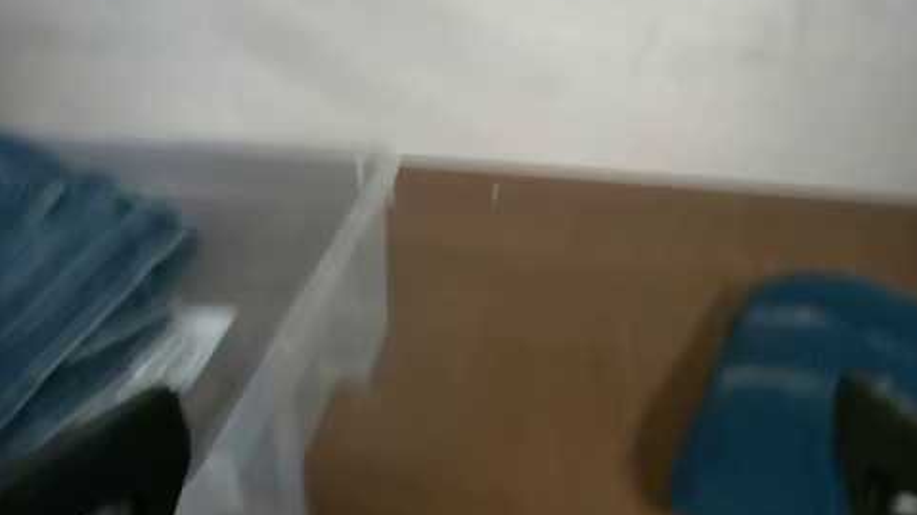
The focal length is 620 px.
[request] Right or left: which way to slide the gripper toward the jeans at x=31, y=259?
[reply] The answer is left.
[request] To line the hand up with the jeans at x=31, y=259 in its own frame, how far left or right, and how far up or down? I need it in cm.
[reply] Move 28.3 centimeters left and 12.8 centimeters down.
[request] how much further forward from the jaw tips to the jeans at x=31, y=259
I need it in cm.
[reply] Around 25.8 centimeters to go.
